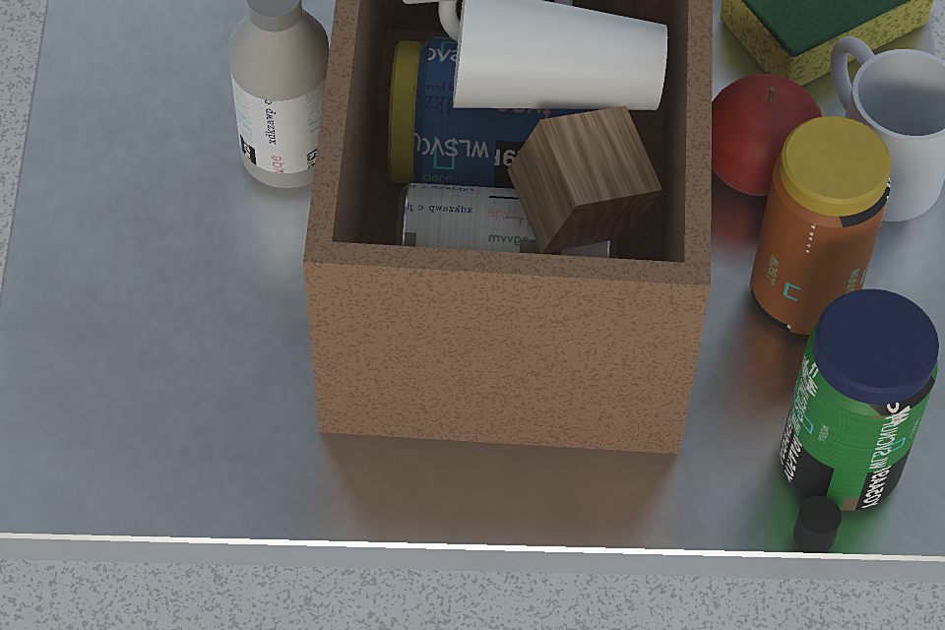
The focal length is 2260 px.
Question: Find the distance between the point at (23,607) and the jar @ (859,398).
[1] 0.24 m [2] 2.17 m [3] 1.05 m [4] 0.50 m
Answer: 3

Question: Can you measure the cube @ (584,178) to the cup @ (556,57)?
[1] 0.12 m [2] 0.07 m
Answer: 2

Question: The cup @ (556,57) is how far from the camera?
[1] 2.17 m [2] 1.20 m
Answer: 2

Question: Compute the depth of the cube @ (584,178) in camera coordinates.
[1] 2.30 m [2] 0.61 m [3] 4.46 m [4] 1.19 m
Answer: 4

